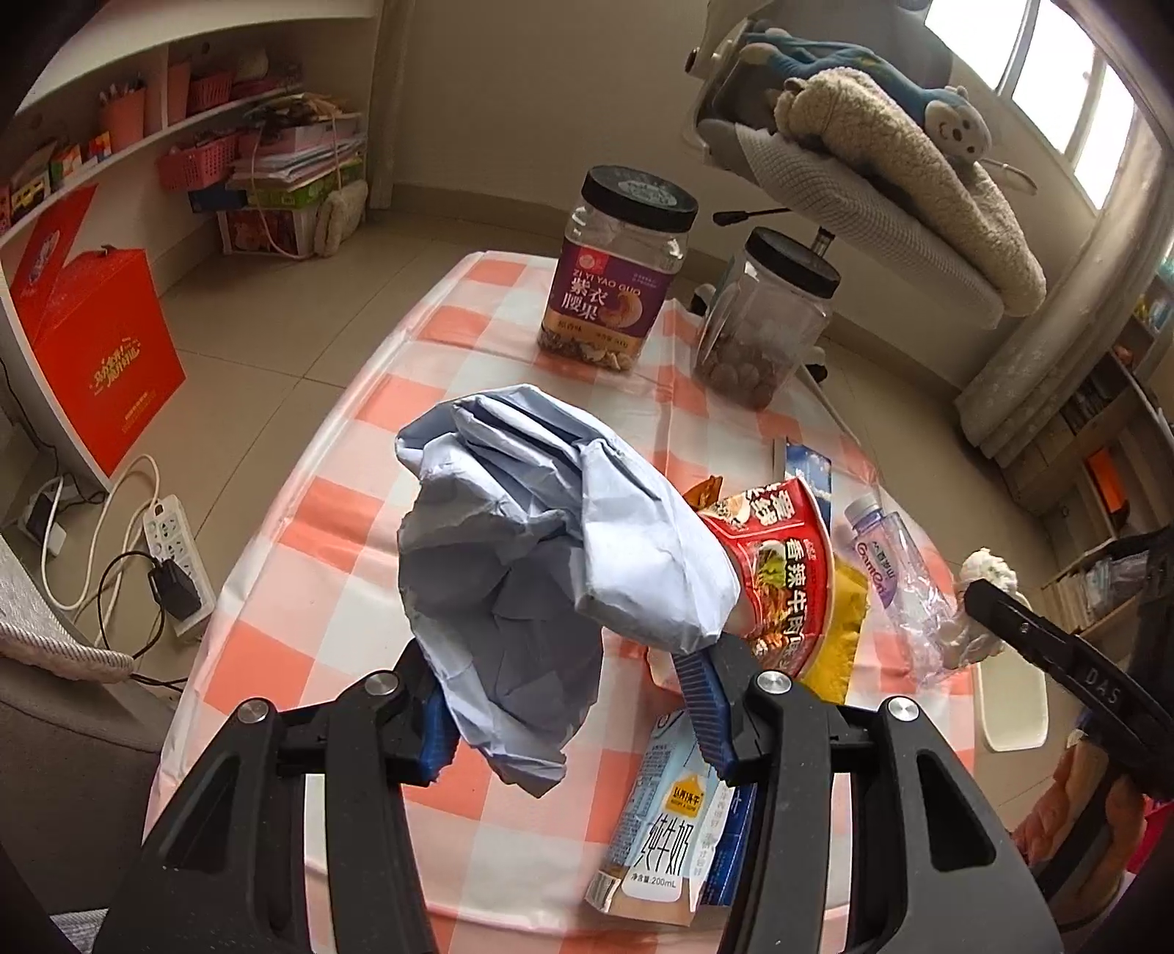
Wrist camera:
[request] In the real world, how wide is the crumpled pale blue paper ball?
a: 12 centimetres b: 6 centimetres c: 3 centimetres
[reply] b
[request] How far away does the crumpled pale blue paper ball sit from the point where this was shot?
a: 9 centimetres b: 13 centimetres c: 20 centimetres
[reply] a
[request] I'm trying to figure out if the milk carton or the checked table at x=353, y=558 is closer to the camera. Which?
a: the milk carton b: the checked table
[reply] a
